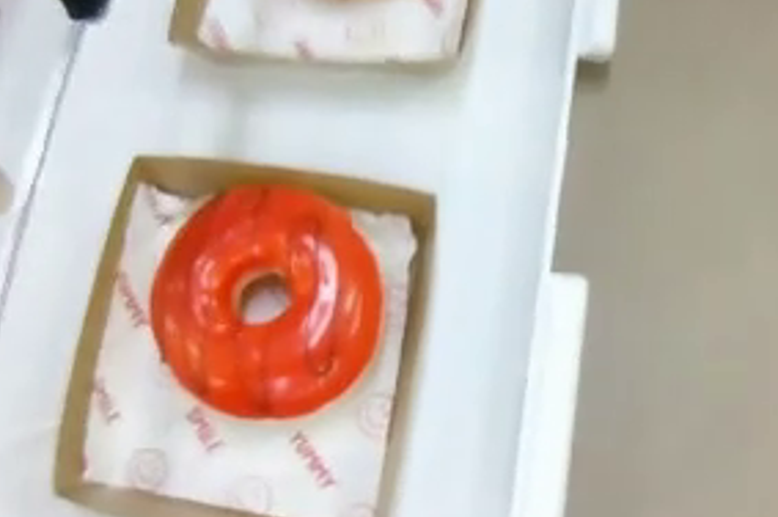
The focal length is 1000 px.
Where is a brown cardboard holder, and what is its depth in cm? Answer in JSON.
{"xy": [182, 174], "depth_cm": 40.2}
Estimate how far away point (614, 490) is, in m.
0.382
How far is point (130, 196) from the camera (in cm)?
40.1
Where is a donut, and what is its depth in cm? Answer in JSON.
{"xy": [279, 367], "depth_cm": 36.5}
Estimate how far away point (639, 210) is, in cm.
41.7
